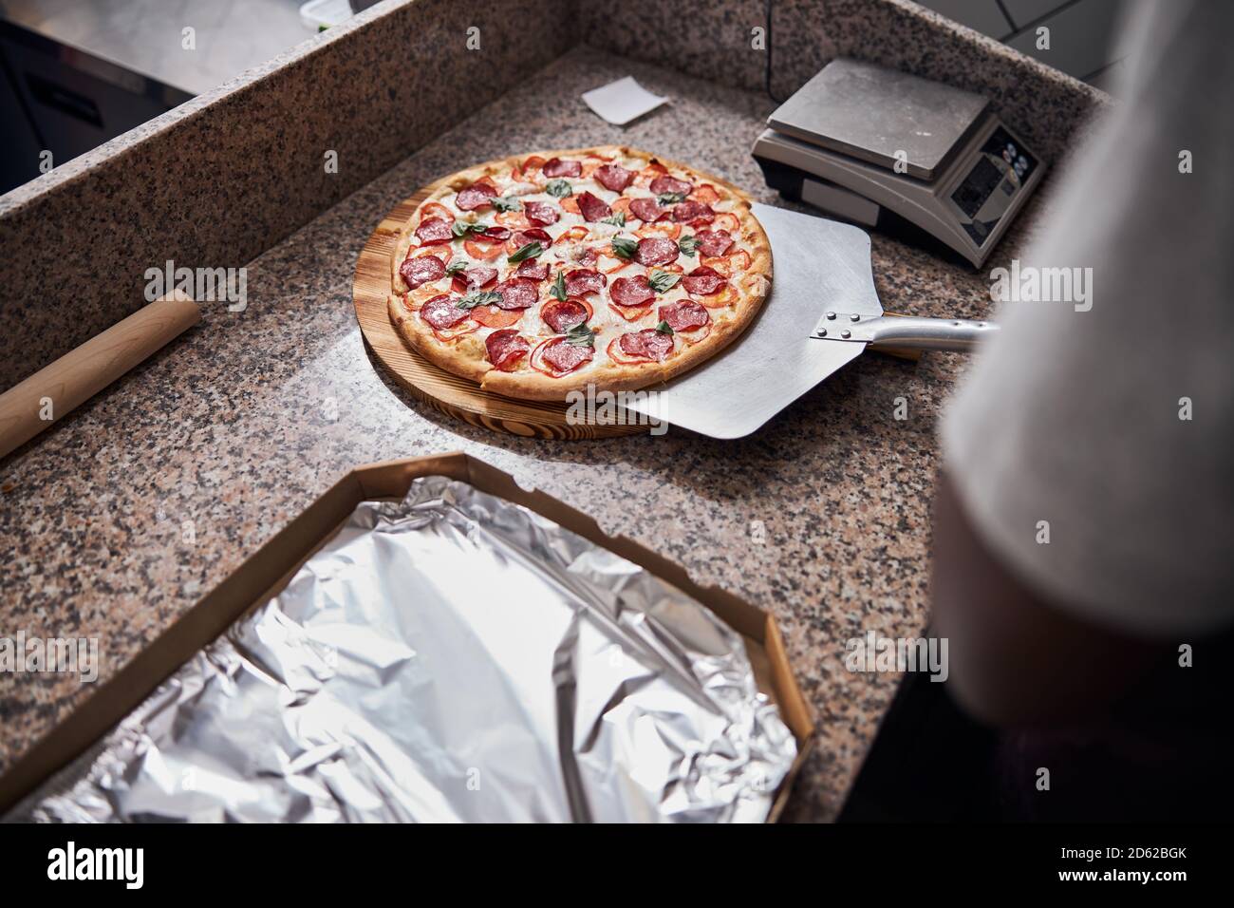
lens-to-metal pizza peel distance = 89.7 cm.
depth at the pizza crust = 86.3 cm.
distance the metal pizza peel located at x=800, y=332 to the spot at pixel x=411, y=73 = 49.0 cm.
